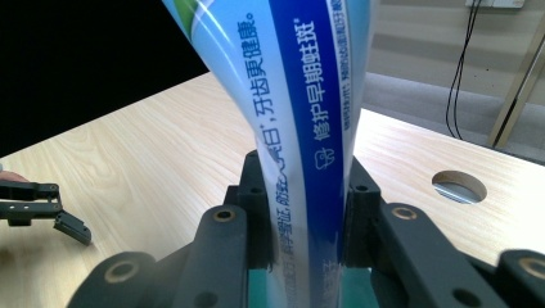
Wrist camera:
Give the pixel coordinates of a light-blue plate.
light-blue plate not visible
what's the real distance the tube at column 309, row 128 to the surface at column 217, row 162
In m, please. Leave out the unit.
0.330
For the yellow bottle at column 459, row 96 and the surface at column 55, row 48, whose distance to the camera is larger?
not in frame
